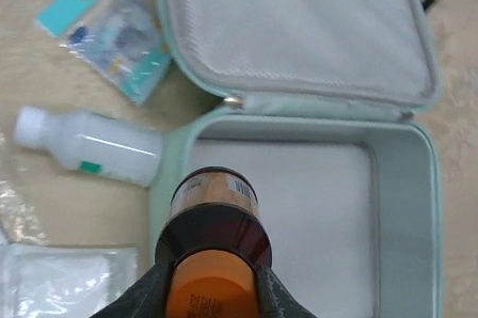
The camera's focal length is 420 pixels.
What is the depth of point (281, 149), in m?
0.397
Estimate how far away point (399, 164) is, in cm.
41.6
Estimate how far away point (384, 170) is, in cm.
43.4
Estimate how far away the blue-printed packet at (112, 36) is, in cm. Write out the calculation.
Physical size ≈ 6.6 cm
Endpoints: (88, 61), (144, 5)
Size in the image = √((144 - 88)² + (61 - 5)²) = 79 px
Distance = focal length · physical size / size in the image = 420 · 6.6 / 79 = 35.1 cm
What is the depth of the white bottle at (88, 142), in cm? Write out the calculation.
Physical size ≈ 9.8 cm
Endpoints: (16, 125), (159, 159)
Size in the image = √((159 - 16)² + (159 - 125)²) = 147 px
Distance = focal length · physical size / size in the image = 420 · 9.8 / 147 = 28.0 cm
